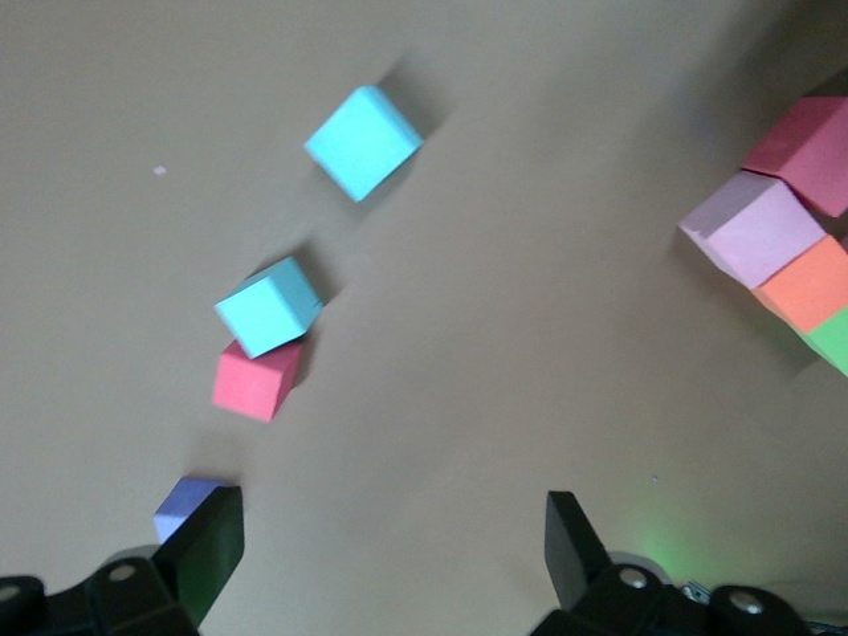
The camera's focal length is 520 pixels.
Euclidean distance to the gripper's fingertips: which is smaller, that of the light blue block seen at <366, 138> or that of the pink block seen at <252, 387>? Name the object.
A: the pink block
B: the light blue block
Answer:
B
Work out the camera-relative left/right, up/down and forward/back move that takes the light blue block seen at <366, 138> to the spot where the orange block seen at <808, 290> is.
A: left 34.3 centimetres, down 11.2 centimetres, forward 1.5 centimetres
B: left 34.3 centimetres, up 11.2 centimetres, forward 1.5 centimetres
C: right 34.3 centimetres, up 11.2 centimetres, forward 1.5 centimetres
D: right 34.3 centimetres, down 11.2 centimetres, forward 1.5 centimetres
Answer:
D
